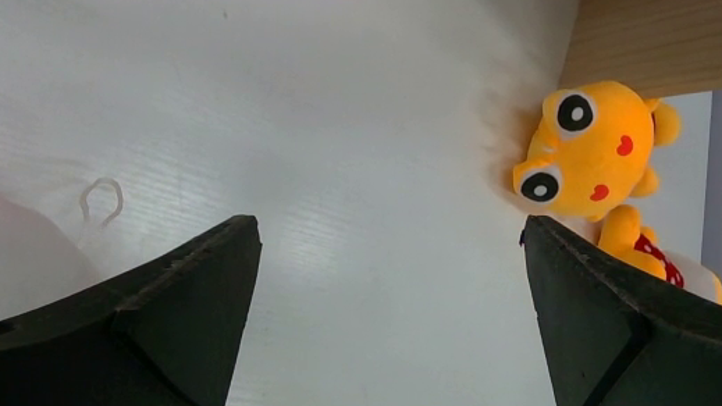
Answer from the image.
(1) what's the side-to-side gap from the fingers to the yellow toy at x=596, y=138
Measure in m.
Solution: 0.143 m right
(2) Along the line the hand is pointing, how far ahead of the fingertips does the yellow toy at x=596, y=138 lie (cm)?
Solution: 19.1 cm
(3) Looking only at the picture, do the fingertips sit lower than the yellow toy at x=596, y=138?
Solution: yes
